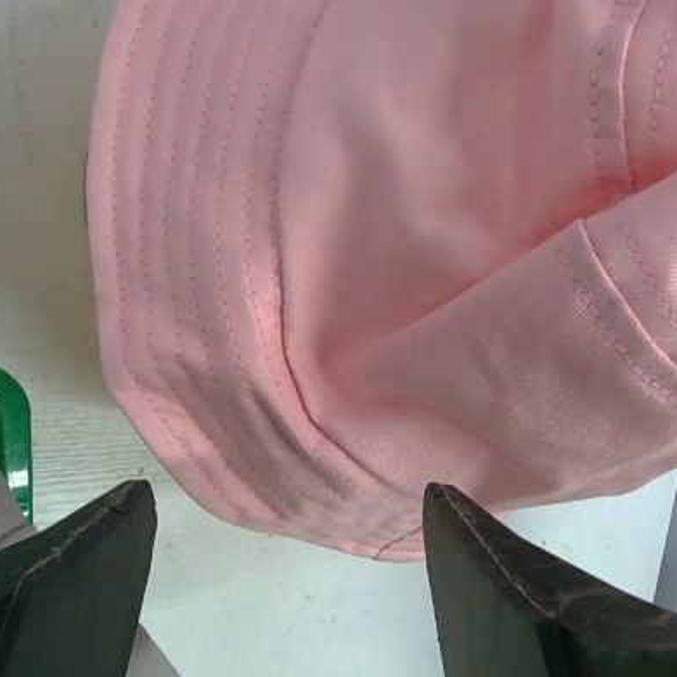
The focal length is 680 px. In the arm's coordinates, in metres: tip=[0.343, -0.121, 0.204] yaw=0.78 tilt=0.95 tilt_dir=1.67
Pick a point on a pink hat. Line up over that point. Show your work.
Pink hat: at (591, 243)
Going straight down, the gripper lands at: (163, 453)
Gap right in the image: about 0.044 m
Gap up in the image: about 0.053 m
Image right, in the arm's axes = (cos(yaw), sin(yaw)) = (cos(0.78), sin(0.78)) = (0.711, 0.703)
Image up, in the arm's axes = (-sin(yaw), cos(yaw)) = (-0.703, 0.711)
Move = gap right * image right + gap up * image up = 0.044 * (0.711, 0.703) + 0.053 * (-0.703, 0.711) = (-0.006, 0.069) m
Target = tip + move = (0.343, -0.121) + (-0.006, 0.069) = (0.337, -0.052) m
Length of the move = sqrt((-0.006)^2 + 0.069^2) = 0.069 m
Already lined up (within 0.02 m)? 0.069 >= 0.02, so no
